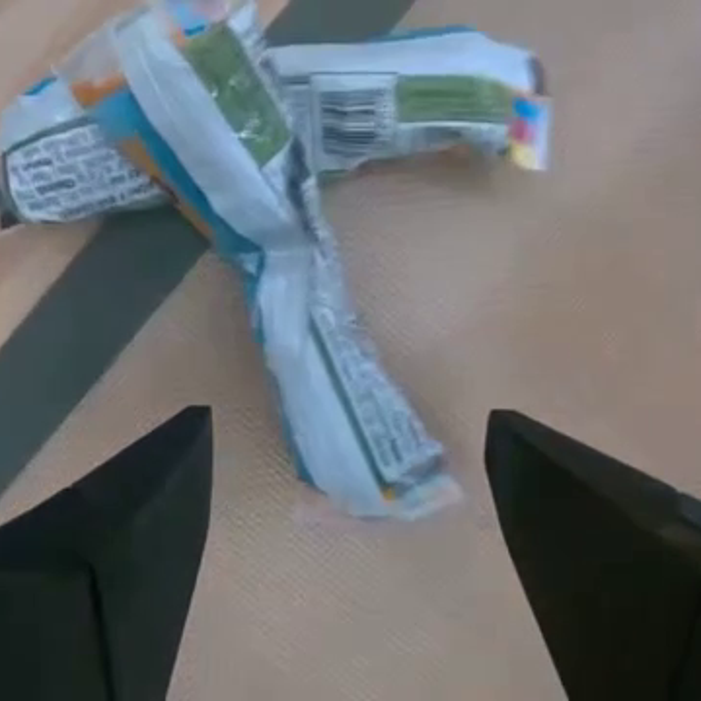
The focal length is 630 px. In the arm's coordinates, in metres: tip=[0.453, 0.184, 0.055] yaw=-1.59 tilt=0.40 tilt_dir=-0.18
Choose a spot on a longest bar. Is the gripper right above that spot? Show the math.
Longest bar: pixel (330, 359)
Spot straight below the gripper: (327, 432)
Gap right in the image ~ 0.000 m
Gap up in the image ~ 0.016 m
Image right, in the arm's axes = (cos(yaw), sin(yaw)) = (cos(-1.59), sin(-1.59)) = (-0.019, -1.000)
Image up, in the arm's axes = (-sin(yaw), cos(yaw)) = (1.000, -0.019)
Move = gap right * image right + gap up * image up = 0.000 * (-0.019, -1.000) + 0.016 * (1.000, -0.019) = (0.016, 0.000) m
New position = tip + move = (0.453, 0.184) + (0.016, 0.000) = (0.469, 0.184) m
Distance to move = sqrt(0.016**2 + 0.000**2) = 0.016 m
Lined up (within 0.02 m)? 0.016 < 0.02, so yes
